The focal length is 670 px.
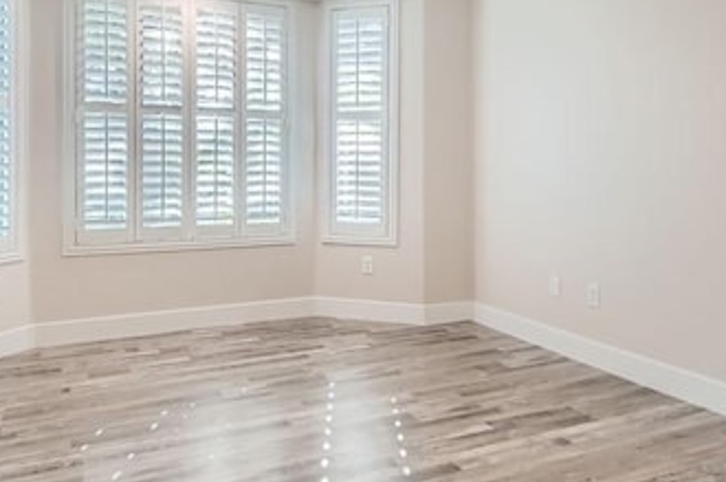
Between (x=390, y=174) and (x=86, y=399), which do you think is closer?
(x=86, y=399)

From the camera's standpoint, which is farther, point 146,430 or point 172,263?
point 172,263

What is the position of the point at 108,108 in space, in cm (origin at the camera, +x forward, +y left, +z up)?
(453, 174, 92)

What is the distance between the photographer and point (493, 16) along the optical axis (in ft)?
15.4

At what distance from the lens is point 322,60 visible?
5166 millimetres

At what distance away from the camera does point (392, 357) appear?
4.25 meters

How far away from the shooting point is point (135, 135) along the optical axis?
4.64 metres

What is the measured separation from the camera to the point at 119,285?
185 inches

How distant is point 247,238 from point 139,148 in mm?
1028

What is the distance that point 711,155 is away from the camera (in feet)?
10.6

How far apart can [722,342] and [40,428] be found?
3.24m

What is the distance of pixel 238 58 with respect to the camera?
4906 millimetres

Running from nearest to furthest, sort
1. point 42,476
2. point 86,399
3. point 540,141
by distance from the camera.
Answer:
1. point 42,476
2. point 86,399
3. point 540,141

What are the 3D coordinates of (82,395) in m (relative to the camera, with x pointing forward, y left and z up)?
(3.62, 1.46, -0.79)

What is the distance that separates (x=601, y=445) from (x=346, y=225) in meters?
2.72

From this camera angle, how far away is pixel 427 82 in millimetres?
4884

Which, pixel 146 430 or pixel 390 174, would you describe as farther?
pixel 390 174

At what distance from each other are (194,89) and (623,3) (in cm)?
294

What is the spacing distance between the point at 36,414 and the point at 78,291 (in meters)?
1.38

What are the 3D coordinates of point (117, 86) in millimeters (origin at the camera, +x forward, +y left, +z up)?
(4536, 1688, 1071)

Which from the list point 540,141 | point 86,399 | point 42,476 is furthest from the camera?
point 540,141

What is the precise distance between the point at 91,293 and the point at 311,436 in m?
2.30

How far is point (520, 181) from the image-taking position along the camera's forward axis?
4.57 metres
